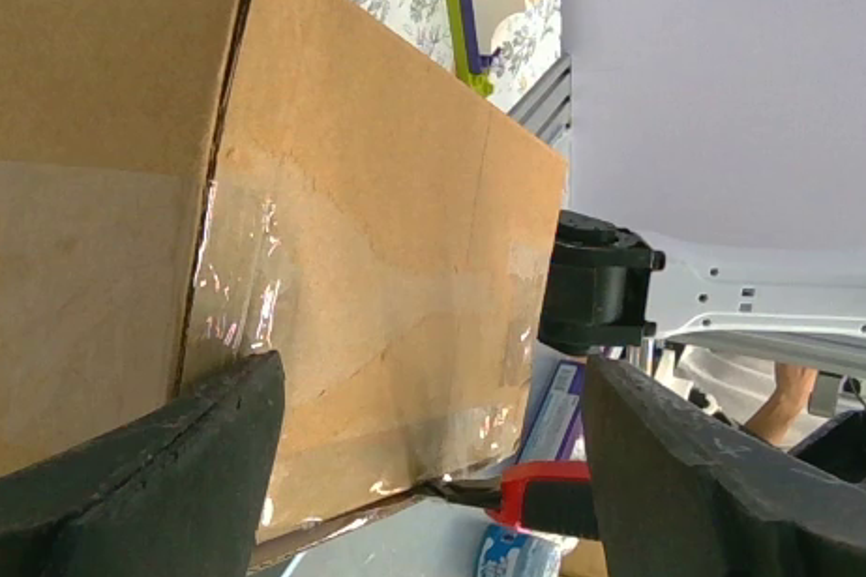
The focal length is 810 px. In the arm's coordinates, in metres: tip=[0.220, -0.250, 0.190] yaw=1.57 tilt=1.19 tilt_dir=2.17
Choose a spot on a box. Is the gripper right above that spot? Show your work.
Box: at (72, 169)
Where the gripper would land: (300, 348)
Error right in the image ≈ -0.025 m
Error up in the image ≈ 0.038 m
Image right, in the arm's axes = (cos(yaw), sin(yaw)) = (cos(1.57), sin(1.57)) = (0.001, 1.000)
Image up, in the arm's axes = (-sin(yaw), cos(yaw)) = (-1.000, 0.001)
Move = error right * image right + error up * image up = -0.025 * (0.001, 1.000) + 0.038 * (-1.000, 0.001) = (-0.038, -0.025) m
Target = tip + move = (0.220, -0.250) + (-0.038, -0.025) = (0.182, -0.275) m
Length of the move = sqrt((-0.038)^2 + (-0.025)^2) = 0.045 m
Lined up (within 0.02 m)? 0.045 >= 0.02, so no
